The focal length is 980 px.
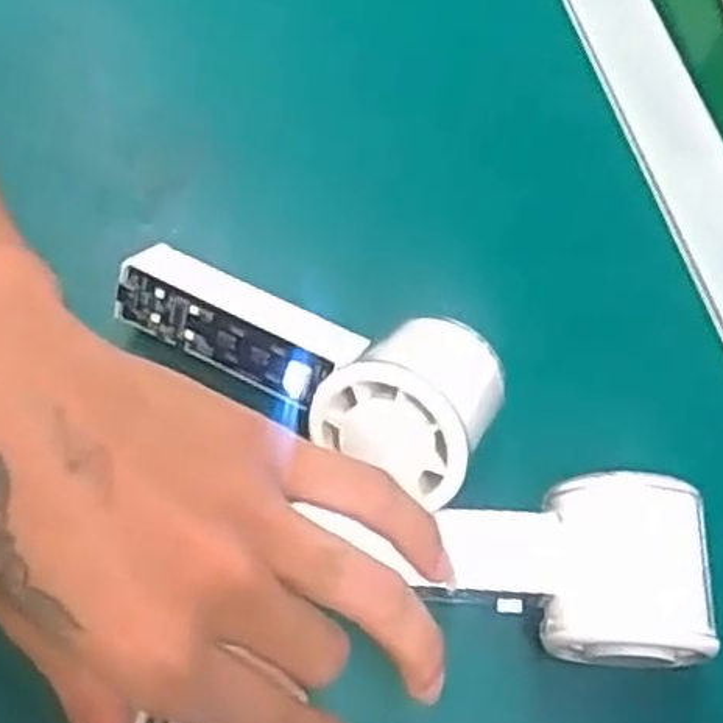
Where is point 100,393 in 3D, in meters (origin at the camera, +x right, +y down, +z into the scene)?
(-0.065, 0.008, 0.238)

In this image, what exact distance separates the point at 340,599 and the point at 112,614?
5.9cm

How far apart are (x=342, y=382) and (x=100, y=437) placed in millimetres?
113

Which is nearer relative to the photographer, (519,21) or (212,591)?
(212,591)

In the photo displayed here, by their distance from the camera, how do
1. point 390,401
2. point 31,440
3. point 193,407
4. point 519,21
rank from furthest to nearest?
point 519,21, point 390,401, point 193,407, point 31,440

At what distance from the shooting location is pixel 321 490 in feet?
0.864

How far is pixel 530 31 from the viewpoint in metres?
0.483

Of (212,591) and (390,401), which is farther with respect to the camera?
(390,401)

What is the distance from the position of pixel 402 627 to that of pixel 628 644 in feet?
0.322

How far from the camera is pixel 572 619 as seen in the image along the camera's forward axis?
33.0 cm

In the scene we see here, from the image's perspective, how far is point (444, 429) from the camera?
322 mm

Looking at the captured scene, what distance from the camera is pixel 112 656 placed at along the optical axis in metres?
0.225

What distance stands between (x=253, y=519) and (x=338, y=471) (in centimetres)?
3.0

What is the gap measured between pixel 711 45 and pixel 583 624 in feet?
1.132

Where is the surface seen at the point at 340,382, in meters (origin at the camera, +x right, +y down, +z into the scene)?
(-0.008, 0.008, 0.331)

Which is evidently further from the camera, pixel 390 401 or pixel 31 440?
pixel 390 401

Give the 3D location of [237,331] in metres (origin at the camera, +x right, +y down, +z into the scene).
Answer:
(-0.046, -0.011, 0.360)

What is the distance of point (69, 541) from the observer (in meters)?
0.225

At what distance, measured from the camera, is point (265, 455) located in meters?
0.259

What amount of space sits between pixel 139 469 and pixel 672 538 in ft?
0.615

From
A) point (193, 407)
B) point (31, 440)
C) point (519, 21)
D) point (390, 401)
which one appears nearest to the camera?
point (31, 440)

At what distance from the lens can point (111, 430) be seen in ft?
0.775

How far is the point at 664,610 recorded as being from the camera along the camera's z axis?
1.053 ft
